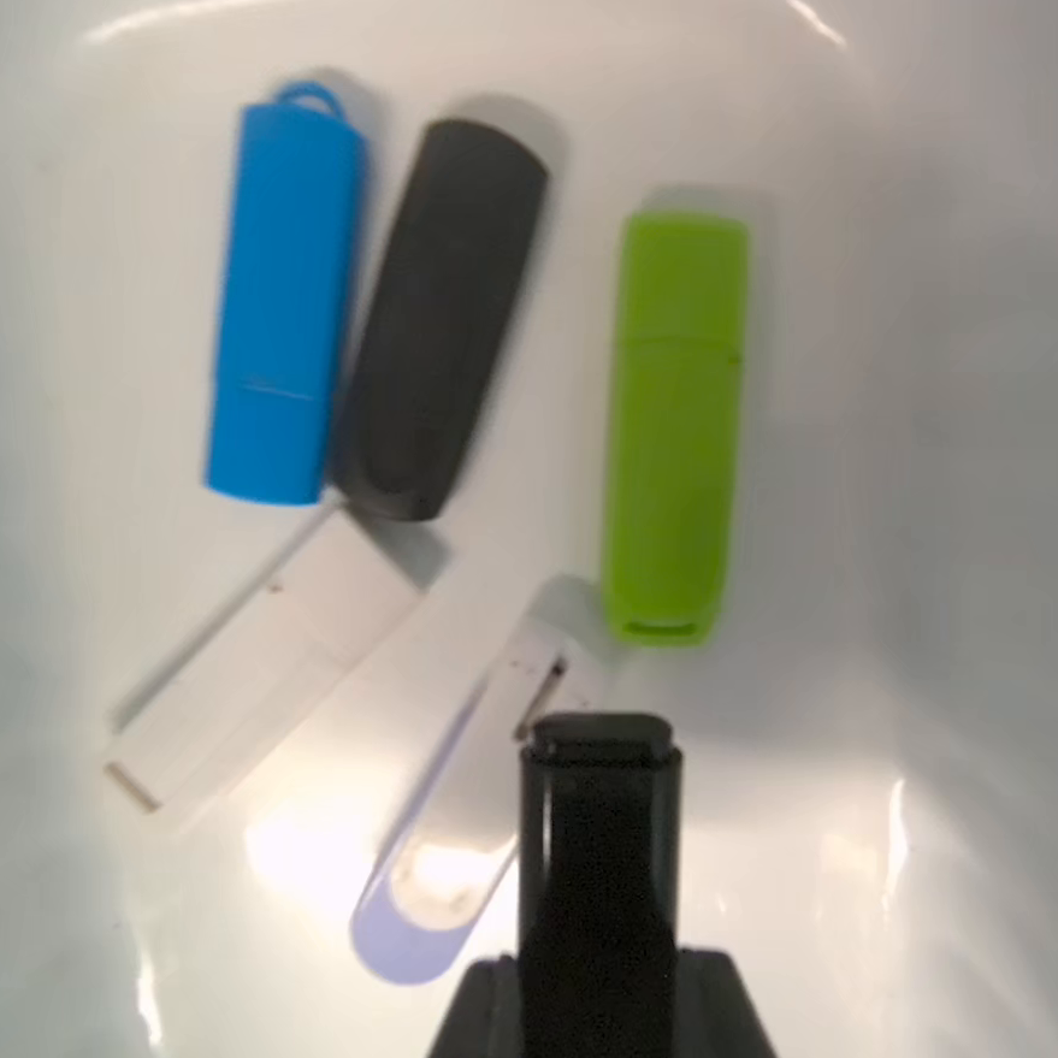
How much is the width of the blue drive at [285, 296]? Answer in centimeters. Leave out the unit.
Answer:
1.8
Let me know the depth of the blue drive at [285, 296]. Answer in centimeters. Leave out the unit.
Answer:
11.5
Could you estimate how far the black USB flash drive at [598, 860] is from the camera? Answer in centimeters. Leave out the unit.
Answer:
8.1
